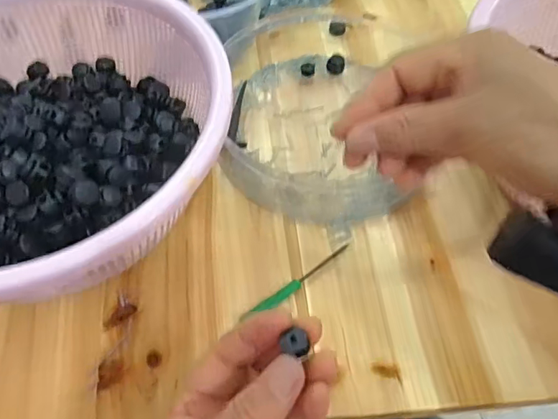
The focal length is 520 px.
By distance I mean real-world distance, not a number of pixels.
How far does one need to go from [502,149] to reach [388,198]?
18.4 cm

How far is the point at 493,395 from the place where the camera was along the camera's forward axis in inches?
13.35

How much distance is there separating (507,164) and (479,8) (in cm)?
21.2

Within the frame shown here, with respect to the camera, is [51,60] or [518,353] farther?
[51,60]

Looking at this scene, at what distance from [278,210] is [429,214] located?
0.118 meters

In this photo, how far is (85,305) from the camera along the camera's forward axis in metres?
0.368

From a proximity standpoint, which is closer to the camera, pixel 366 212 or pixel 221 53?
pixel 221 53

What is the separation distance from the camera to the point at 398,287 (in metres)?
0.379

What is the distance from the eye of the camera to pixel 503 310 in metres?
0.371

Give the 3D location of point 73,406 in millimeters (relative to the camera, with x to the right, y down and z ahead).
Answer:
(-130, 124, 333)

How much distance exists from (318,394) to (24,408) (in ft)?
0.681

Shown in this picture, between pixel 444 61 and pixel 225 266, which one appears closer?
pixel 444 61

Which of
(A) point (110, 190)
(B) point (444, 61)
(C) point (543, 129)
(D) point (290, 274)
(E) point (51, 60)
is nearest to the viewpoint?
(C) point (543, 129)

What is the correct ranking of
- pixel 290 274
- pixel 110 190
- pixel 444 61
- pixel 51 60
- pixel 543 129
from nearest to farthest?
pixel 543 129, pixel 444 61, pixel 110 190, pixel 290 274, pixel 51 60

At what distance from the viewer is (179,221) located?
0.404m

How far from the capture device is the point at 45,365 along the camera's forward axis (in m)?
0.348

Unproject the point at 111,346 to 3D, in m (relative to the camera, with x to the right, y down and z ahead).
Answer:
(-0.112, 0.092, 0.353)

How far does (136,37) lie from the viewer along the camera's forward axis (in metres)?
0.522

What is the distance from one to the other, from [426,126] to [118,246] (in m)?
0.173

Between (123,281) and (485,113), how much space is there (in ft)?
0.882

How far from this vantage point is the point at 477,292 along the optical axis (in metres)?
0.377

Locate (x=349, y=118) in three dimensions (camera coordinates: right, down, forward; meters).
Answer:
(0.035, -0.046, 0.262)

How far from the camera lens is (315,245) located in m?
0.396
